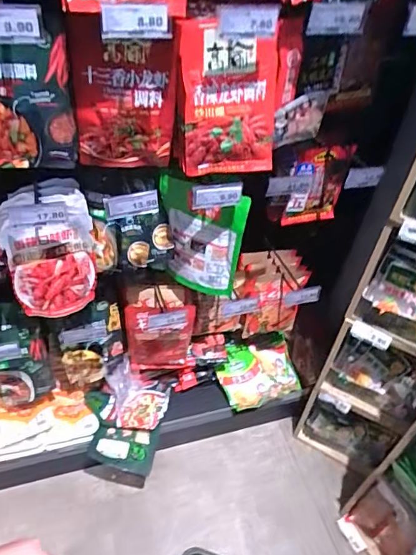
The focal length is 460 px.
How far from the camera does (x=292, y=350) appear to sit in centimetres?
177.9

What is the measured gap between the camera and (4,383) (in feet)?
3.861

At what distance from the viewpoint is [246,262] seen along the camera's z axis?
1.396 metres

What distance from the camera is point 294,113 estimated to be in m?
0.937

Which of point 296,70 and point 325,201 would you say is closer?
point 296,70

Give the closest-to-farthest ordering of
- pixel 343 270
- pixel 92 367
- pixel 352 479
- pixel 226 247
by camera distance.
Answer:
1. pixel 226 247
2. pixel 92 367
3. pixel 352 479
4. pixel 343 270

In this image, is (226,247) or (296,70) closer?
(296,70)

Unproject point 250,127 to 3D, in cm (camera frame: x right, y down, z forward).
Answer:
(8.1, -28.7, 88.2)

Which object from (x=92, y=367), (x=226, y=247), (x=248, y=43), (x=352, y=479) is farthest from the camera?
(x=352, y=479)

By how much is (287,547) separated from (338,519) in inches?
7.13

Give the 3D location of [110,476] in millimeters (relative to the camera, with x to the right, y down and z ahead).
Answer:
(-302, 614, 1388)

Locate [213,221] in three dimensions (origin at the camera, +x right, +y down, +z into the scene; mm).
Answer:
(12, -125, 1021)

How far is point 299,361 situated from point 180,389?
513mm

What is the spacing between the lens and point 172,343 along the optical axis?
1.261 meters

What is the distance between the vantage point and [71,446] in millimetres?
1273

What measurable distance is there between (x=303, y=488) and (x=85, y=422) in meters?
0.706

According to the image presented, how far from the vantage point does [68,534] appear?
1277 millimetres

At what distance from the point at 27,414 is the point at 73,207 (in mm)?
684

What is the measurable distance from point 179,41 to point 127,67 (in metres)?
0.106

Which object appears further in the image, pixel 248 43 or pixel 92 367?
pixel 92 367

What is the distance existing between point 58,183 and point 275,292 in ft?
2.331

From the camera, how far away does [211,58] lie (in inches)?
32.84

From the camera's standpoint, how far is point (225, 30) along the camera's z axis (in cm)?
75.4
